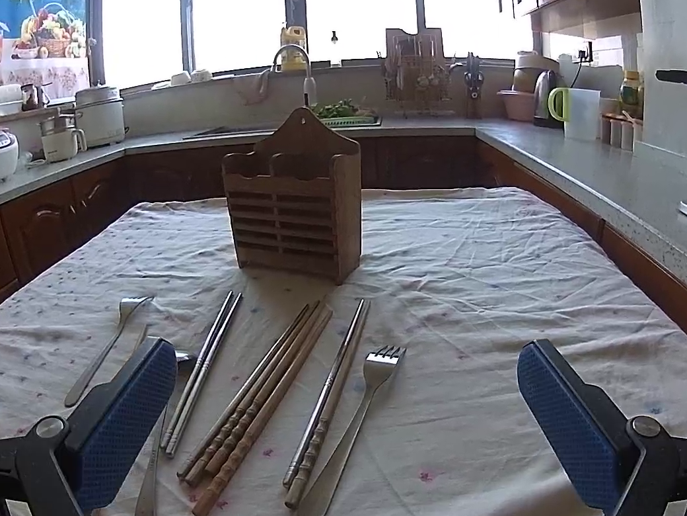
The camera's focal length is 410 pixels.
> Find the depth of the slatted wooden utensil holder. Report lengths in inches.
roughly 17.0 inches
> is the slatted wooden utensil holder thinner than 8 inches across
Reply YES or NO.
YES
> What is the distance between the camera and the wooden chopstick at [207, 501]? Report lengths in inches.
roughly 7.1 inches
